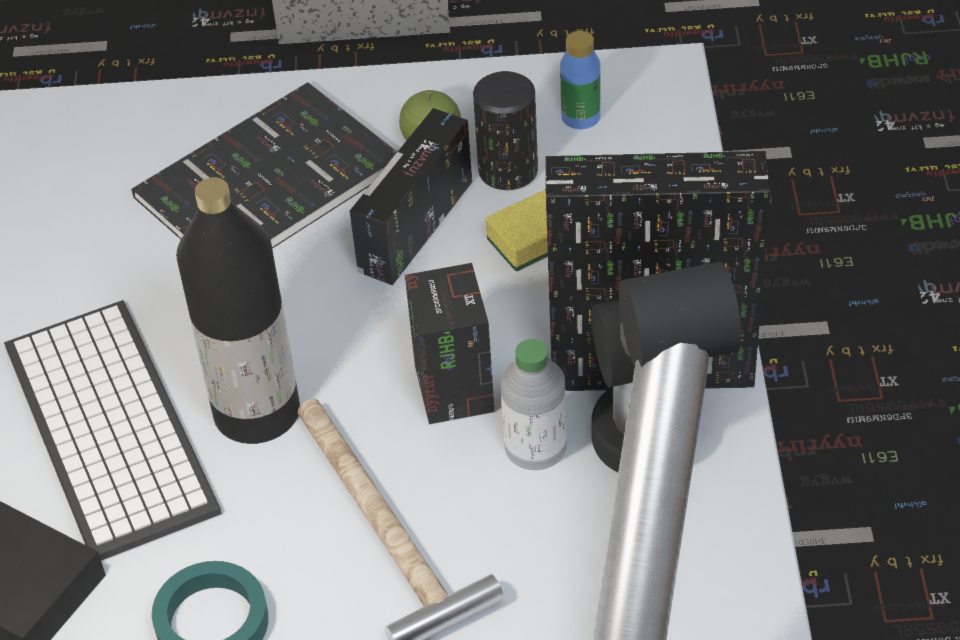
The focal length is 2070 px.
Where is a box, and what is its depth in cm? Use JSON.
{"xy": [650, 235], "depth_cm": 189.8}
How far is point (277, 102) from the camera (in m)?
2.35
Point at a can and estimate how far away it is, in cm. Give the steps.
Location: (506, 130)
Endpoints: (503, 71), (507, 189)
Apparent size = √((507 − 503)² + (189 − 71)²) = 118 px
True size ≈ 13.1 cm
Depth = focal length × true size ÷ apparent size = 2070 × 13.1 ÷ 118 = 229.8 cm
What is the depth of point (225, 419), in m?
2.03
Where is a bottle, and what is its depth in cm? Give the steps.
Location: (533, 408)
Endpoints: (502, 406), (565, 402)
Apparent size = √((565 − 502)² + (406 − 402)²) = 63 px
True size ≈ 5.9 cm
Depth = focal length × true size ÷ apparent size = 2070 × 5.9 ÷ 63 = 193.9 cm
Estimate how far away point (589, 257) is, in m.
1.92
